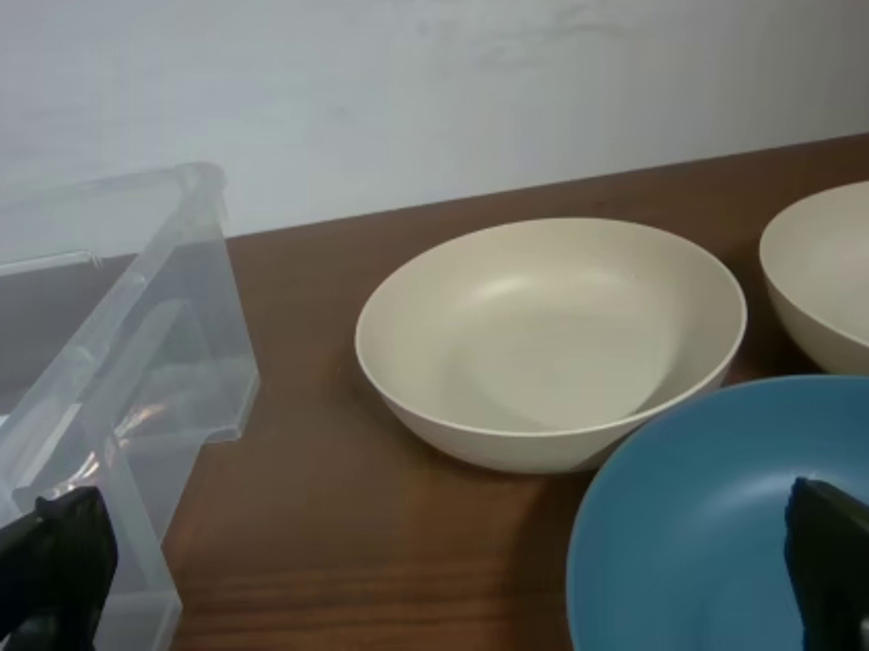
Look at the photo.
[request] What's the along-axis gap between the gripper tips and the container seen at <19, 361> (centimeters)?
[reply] 30.1
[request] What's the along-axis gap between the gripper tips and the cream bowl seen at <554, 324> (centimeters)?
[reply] 29.7
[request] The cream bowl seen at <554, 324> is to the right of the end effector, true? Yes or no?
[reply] Yes.
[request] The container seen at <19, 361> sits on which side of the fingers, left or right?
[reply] left
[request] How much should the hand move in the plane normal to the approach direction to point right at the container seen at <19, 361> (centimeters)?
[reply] left: 27.4, down: 16.0
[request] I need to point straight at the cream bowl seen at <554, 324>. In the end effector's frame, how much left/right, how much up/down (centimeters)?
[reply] right: 7.4, down: 12.9
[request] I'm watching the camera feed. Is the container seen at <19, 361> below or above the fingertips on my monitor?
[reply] Above.
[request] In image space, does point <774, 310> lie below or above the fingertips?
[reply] Above.
